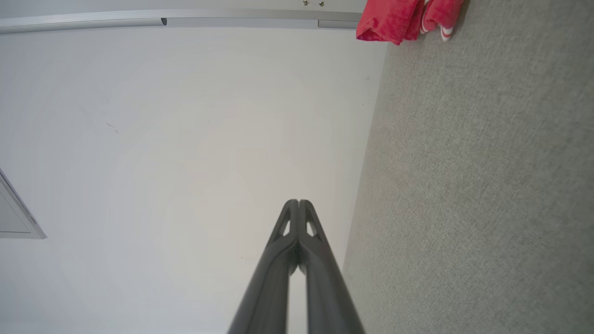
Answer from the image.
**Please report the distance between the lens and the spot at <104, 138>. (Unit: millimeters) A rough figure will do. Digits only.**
523

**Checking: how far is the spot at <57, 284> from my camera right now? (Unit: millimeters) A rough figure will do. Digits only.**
686

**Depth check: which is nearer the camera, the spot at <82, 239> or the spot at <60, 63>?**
spot at <60, 63>

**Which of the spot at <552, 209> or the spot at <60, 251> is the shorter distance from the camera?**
spot at <552, 209>

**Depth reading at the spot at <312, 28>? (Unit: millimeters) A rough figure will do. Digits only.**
493

